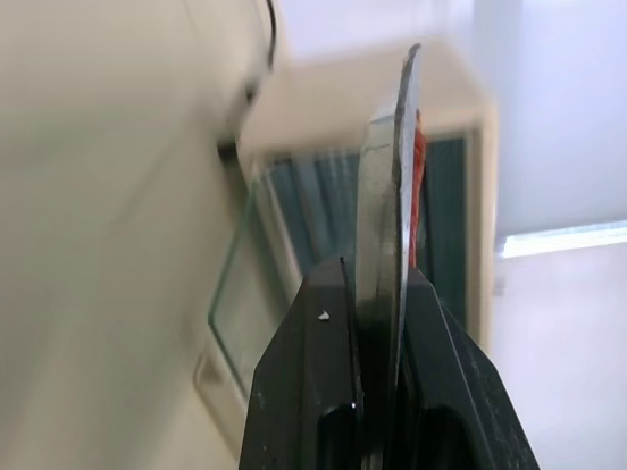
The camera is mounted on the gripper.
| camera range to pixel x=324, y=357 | 6.2 centimetres |
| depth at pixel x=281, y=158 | 31.4 centimetres |
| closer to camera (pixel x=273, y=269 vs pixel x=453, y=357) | pixel x=453, y=357 |
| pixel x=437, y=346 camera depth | 6.4 centimetres |
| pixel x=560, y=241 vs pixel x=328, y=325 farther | pixel x=560, y=241 |
